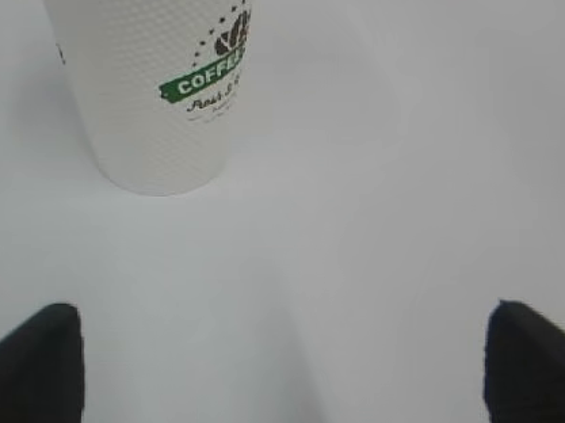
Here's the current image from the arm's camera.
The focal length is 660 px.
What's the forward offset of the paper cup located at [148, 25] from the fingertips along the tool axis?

4.2 in

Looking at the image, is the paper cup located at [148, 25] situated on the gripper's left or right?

left

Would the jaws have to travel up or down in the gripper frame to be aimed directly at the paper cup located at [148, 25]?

up

